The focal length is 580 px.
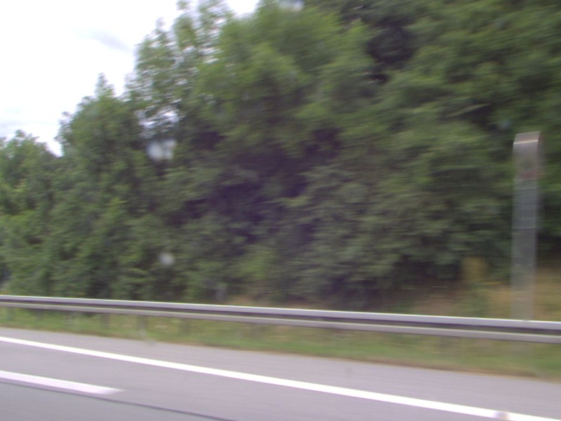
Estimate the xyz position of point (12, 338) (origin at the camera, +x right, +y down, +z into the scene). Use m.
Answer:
(-6.01, 2.77, 12.99)

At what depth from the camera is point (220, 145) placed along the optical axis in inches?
730

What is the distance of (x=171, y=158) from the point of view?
18392 millimetres

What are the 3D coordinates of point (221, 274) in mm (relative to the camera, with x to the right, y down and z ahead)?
(-1738, 1822, 16986)

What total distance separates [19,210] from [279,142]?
1653 centimetres

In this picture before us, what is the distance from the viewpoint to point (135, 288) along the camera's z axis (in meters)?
18.3

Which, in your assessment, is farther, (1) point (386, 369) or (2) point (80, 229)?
(2) point (80, 229)

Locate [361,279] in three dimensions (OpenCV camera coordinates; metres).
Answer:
(1.87, 1.53, 13.14)

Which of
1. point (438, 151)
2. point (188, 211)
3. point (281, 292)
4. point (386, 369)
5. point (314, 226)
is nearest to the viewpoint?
point (386, 369)

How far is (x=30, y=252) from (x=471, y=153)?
1579 centimetres

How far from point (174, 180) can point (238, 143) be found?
3431 mm

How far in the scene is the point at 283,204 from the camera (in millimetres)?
14797

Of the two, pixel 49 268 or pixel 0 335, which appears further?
pixel 49 268

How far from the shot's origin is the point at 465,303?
40.3ft

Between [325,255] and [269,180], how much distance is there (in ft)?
13.9

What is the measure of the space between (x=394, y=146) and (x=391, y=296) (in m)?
3.70

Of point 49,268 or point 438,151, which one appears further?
point 49,268

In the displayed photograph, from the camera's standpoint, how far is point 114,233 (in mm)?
19440

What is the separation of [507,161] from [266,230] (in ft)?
21.9

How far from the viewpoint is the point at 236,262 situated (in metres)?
16.9

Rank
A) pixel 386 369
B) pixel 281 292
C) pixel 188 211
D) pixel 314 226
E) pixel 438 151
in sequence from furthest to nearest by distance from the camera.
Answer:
pixel 188 211, pixel 314 226, pixel 281 292, pixel 438 151, pixel 386 369

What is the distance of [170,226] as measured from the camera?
62.1 ft

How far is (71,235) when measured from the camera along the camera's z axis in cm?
2011
